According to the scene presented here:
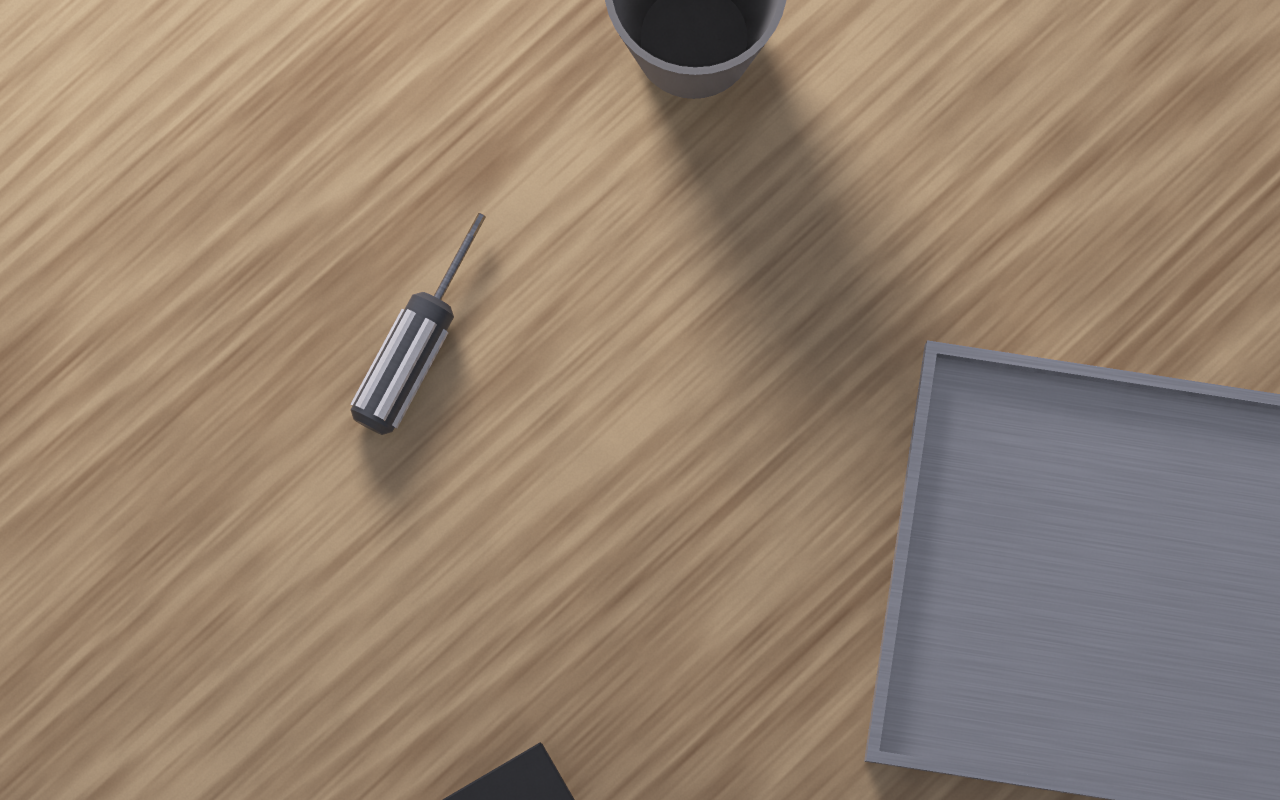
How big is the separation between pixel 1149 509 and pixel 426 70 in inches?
13.98

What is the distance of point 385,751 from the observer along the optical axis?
1268 millimetres

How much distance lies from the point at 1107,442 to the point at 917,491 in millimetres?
82

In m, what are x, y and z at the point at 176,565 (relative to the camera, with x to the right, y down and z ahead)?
(-0.192, 0.069, 1.280)

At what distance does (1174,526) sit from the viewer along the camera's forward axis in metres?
1.275

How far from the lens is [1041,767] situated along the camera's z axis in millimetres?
1261

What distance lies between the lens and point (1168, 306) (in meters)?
1.291

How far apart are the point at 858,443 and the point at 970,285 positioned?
82mm

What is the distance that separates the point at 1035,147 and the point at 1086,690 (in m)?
0.229

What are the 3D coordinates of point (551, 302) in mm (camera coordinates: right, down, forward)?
(-37, -41, 1294)

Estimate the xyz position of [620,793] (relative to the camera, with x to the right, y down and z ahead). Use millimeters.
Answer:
(-8, 161, 1265)

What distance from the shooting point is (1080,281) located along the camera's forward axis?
1293mm

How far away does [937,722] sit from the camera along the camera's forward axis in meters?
1.264

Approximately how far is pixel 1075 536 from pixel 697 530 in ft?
0.513

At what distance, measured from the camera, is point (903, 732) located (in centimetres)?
126.4

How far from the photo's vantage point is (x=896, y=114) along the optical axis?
1.304 metres

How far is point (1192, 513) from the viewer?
127.6 cm
